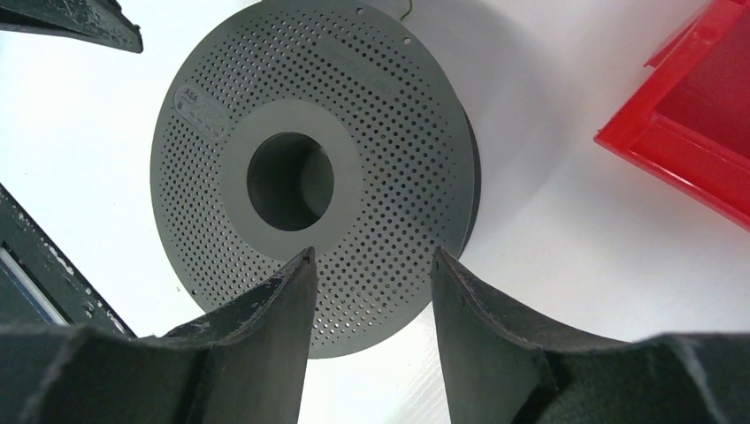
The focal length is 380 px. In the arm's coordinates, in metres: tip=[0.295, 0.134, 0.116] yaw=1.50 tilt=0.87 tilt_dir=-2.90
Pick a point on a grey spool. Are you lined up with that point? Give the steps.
Grey spool: pixel (378, 200)
Spot straight below the gripper: (404, 239)
Offset right in the image ≈ -0.013 m
Offset up in the image ≈ 0.019 m
Image right, in the arm's axes = (cos(yaw), sin(yaw)) = (cos(1.50), sin(1.50)) = (0.071, 0.997)
Image up, in the arm's axes = (-sin(yaw), cos(yaw)) = (-0.997, 0.071)
Move = offset right × image right + offset up × image up = -0.013 × (0.071, 0.997) + 0.019 × (-0.997, 0.071) = (-0.020, -0.012) m
Target = tip + move = (0.295, 0.134) + (-0.020, -0.012) = (0.275, 0.122) m
Distance to move = √((-0.020)² + (-0.012)²) = 0.023 m
Lined up (within 0.02 m)? 0.023 ≥ 0.02, so no
